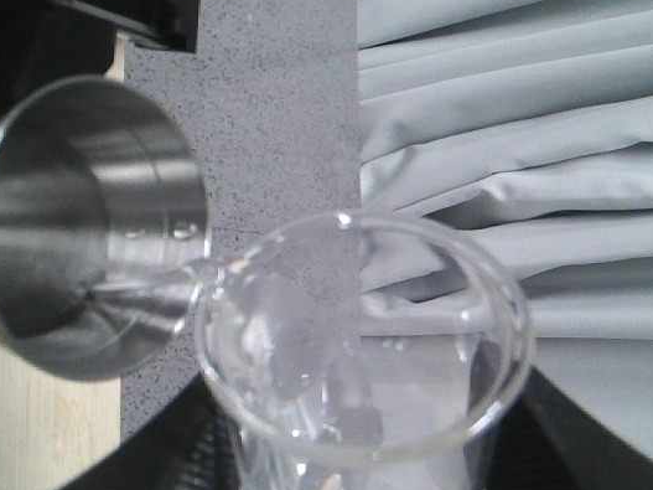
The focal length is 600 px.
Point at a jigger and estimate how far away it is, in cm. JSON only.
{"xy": [88, 195], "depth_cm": 11.3}
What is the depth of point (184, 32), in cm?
17.3
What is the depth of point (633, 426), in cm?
51.8
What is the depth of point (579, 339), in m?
0.556
